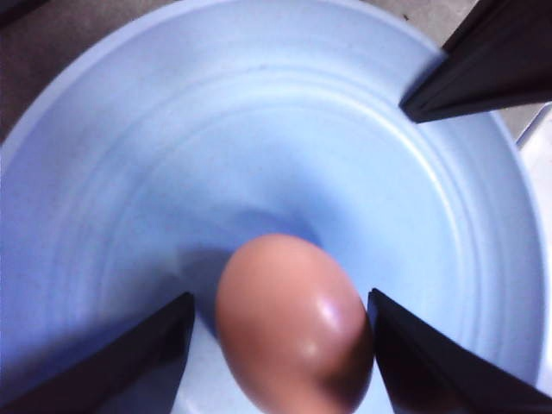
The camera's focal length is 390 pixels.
what is distance of the egg near (x=294, y=323) to the camera Answer: approx. 10.2 cm
Report the depth value at point (x=222, y=64). Answer: approx. 13.3 cm
Please verify whether the lens is less than 30 cm from point (x=505, y=359). True or false? Answer: true
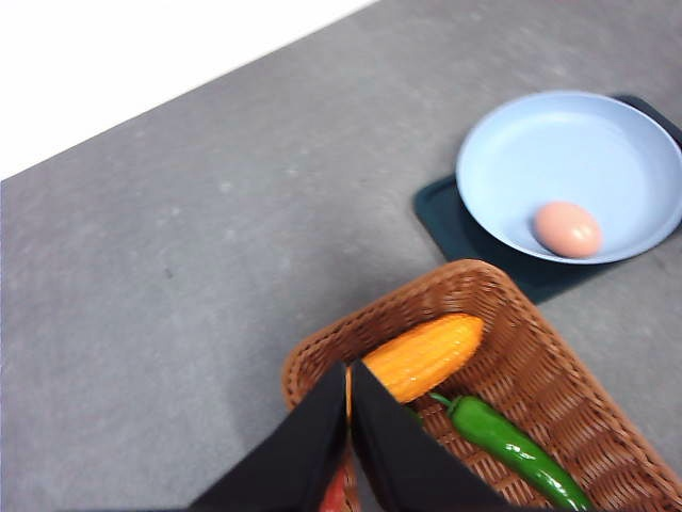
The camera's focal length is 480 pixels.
what is distance of point (x=470, y=131) to the camera Answer: approx. 55.8 cm
Report the depth value at the corn near (x=421, y=357). Answer: approx. 37.0 cm
Please verify whether the lens is less than 100 cm from point (x=232, y=249). True or false? Answer: true
